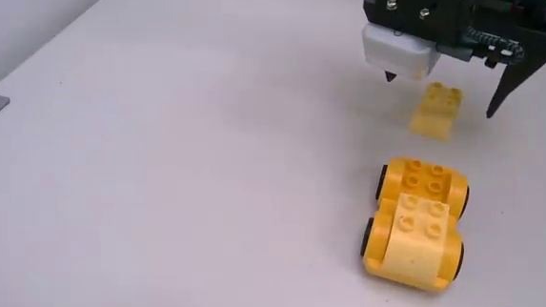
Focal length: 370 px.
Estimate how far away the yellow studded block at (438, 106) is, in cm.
32.6
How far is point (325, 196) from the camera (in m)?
0.283
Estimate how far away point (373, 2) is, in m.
0.248
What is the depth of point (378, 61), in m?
0.262
